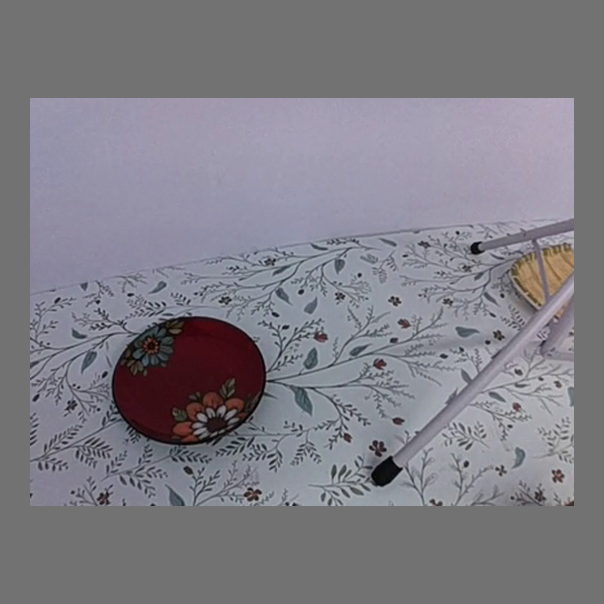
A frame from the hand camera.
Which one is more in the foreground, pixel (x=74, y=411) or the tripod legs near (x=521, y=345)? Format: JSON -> {"value": "tripod legs near (x=521, y=345)"}
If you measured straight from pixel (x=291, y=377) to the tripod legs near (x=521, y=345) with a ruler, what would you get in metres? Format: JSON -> {"value_m": 0.235}
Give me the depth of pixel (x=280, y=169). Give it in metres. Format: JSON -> {"value_m": 0.534}
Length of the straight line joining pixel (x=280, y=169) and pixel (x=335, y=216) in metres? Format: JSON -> {"value_m": 0.116}
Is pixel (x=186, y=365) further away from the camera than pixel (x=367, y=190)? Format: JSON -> {"value": false}
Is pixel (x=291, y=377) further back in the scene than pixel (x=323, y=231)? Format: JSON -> {"value": false}
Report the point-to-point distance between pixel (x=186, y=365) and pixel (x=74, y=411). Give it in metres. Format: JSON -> {"value_m": 0.132}
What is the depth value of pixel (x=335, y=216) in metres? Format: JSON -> {"value_m": 0.611}
